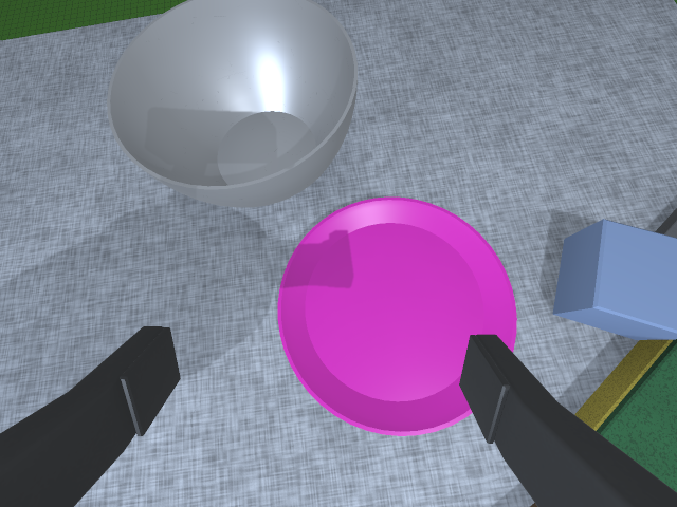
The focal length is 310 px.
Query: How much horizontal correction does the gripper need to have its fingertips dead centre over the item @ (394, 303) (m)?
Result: 0.051
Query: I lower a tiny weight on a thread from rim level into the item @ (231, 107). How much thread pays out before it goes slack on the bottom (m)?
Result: 0.082
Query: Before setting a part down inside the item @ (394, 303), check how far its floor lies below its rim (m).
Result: 0.009
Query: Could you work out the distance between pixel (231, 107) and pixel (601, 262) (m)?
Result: 0.313
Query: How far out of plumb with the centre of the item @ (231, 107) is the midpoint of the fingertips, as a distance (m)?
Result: 0.184
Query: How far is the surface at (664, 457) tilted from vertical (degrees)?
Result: 90
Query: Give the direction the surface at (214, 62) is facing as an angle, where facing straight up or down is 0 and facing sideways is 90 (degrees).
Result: 67
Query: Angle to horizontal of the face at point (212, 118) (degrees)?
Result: 54
